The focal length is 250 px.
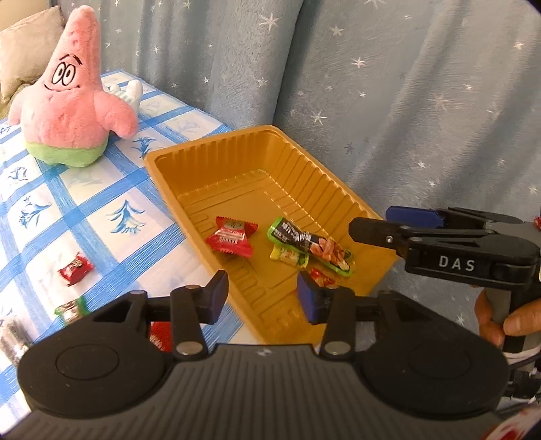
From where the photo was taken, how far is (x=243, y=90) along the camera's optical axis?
39.8cm

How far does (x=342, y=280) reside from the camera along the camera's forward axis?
288 mm

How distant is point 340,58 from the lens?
1.166 feet

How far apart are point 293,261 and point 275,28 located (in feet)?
1.09

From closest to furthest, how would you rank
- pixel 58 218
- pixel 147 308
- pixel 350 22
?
pixel 147 308 < pixel 58 218 < pixel 350 22

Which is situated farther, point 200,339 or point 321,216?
point 321,216

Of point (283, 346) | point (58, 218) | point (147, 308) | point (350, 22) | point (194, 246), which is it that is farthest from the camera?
point (350, 22)

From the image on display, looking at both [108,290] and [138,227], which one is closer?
[108,290]

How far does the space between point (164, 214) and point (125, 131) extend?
0.443ft

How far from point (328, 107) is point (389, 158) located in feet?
0.49

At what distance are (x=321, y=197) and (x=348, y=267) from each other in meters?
0.10

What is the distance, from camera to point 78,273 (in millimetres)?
212

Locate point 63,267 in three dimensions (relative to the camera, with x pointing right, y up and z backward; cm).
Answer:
(-23.3, -6.2, -22.0)

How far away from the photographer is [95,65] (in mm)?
252

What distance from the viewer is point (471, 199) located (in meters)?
0.34

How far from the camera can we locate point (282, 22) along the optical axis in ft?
0.97

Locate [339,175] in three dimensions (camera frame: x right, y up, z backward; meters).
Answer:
(0.146, 0.074, -0.465)

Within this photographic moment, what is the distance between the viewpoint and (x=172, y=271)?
259 millimetres

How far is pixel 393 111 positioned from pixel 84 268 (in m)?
0.46

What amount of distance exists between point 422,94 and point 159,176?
0.37m

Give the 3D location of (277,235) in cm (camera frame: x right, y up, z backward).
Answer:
(1.6, -2.4, -28.9)

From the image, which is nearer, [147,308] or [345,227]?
[147,308]

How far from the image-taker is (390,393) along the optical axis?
0.131ft
